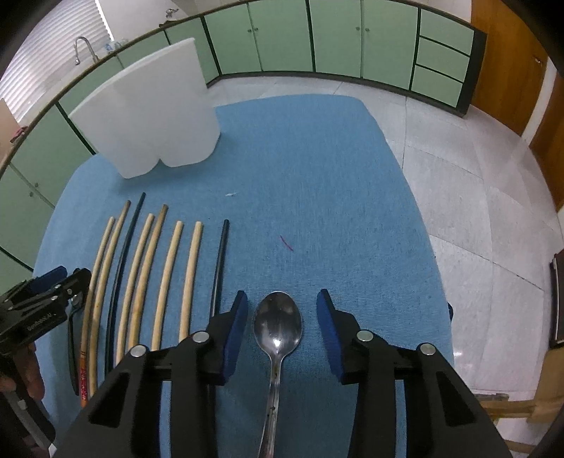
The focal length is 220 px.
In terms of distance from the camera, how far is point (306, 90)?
124.3cm

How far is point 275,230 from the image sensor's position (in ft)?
0.504

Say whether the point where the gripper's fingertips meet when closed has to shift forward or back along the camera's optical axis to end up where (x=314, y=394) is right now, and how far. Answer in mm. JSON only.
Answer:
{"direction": "back", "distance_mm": 29}

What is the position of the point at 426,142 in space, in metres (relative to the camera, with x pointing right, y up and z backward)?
(0.780, 0.527, -0.887)

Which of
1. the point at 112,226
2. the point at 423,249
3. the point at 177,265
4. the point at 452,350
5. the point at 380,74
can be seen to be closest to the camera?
the point at 452,350

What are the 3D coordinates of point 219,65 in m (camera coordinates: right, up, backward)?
(-0.598, 1.671, -1.499)

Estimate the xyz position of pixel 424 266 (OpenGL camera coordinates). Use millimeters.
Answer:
(98, -18, -126)

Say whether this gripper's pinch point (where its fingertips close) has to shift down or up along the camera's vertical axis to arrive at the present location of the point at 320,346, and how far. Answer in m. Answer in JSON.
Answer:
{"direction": "down", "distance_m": 0.026}

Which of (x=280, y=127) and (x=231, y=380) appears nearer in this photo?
(x=231, y=380)

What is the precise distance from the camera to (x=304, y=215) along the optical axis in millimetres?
156

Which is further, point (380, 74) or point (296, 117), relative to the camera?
point (380, 74)

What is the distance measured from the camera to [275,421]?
0.094 m

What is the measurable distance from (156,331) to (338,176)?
185mm

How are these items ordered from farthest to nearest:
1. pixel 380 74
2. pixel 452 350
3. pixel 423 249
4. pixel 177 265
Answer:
pixel 380 74 → pixel 177 265 → pixel 423 249 → pixel 452 350

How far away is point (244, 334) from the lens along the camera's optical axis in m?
0.123

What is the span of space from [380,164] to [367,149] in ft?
0.077

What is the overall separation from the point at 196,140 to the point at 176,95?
5.5 centimetres

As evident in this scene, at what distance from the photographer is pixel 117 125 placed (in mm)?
145

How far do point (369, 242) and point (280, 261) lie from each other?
0.061 metres

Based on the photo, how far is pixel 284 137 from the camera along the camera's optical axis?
0.666 feet

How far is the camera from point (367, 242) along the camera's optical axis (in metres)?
0.140

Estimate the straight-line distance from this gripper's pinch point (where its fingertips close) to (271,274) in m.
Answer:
0.019

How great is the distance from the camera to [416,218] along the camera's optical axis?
0.469 feet

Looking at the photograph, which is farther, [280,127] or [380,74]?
[380,74]

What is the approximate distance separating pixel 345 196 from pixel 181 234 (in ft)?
0.439

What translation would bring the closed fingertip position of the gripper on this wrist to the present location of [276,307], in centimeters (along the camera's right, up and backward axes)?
(-0.4, -0.2, 0.7)

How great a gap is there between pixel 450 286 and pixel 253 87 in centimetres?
178.4
